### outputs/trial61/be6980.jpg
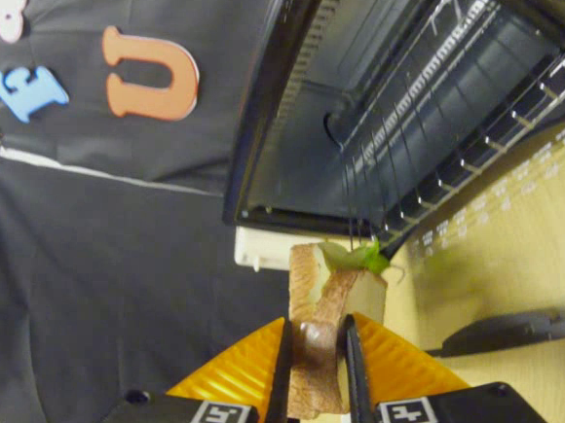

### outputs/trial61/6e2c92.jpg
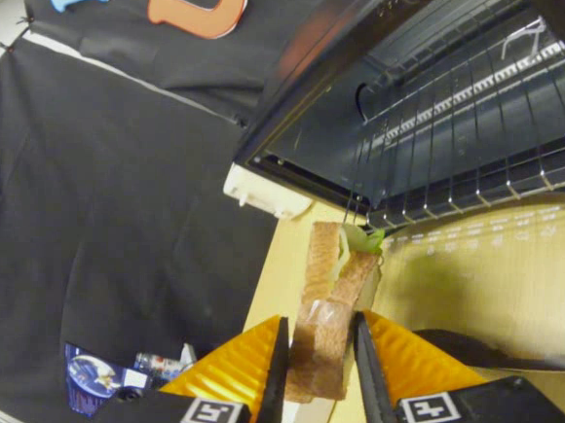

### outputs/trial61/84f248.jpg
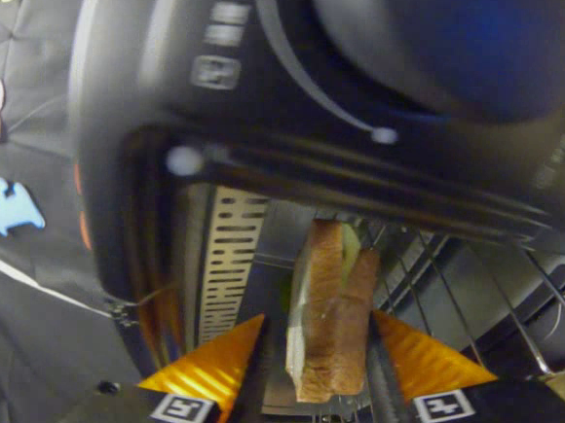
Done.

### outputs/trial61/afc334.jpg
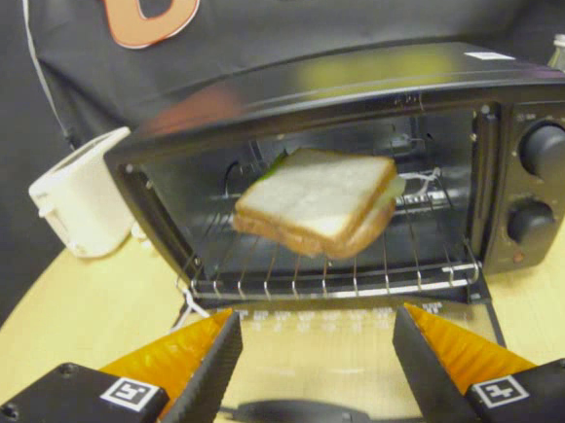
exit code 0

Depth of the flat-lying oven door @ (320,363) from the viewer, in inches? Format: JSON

{"value_in": 8.7}

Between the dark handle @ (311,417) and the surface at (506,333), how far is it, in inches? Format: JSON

{"value_in": 6.4}

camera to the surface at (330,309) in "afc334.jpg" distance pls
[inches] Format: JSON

{"value_in": 10.5}

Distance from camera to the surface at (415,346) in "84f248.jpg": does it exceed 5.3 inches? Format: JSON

{"value": false}

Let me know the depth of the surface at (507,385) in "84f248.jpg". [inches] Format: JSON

{"value_in": 2.3}

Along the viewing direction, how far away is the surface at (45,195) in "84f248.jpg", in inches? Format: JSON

{"value_in": 30.4}

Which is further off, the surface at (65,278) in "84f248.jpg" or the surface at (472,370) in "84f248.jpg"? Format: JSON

{"value": "surface at (65,278) in \"84f248.jpg\""}

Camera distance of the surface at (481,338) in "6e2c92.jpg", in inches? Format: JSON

{"value_in": 7.3}

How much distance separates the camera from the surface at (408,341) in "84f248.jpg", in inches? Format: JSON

{"value_in": 3.8}

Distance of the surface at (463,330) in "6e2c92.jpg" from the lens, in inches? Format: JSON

{"value_in": 8.1}

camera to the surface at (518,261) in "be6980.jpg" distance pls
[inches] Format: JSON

{"value_in": 7.3}

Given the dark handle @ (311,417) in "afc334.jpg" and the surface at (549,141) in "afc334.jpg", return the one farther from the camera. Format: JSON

{"value": "dark handle @ (311,417) in \"afc334.jpg\""}

